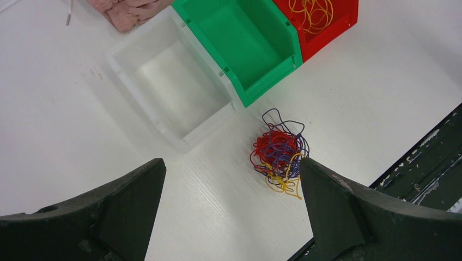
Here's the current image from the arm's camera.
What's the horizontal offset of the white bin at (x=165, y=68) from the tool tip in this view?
11.5 centimetres left.
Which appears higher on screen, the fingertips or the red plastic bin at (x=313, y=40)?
The red plastic bin at (x=313, y=40).
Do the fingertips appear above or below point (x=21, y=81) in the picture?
Below.
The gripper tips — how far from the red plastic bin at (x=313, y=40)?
30.1 centimetres.
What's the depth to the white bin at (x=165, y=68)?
40.4 centimetres.
